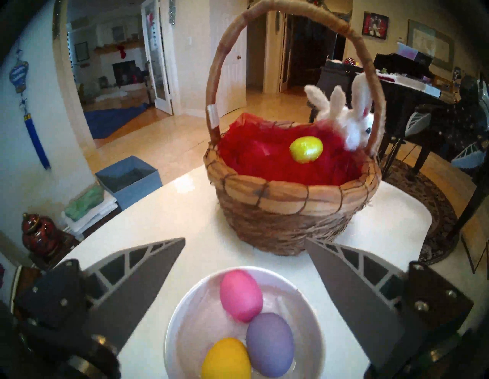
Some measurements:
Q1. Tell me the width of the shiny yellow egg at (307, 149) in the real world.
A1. ~43 mm

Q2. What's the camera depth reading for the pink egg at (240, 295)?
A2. ~163 mm

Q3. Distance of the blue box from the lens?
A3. ~1409 mm

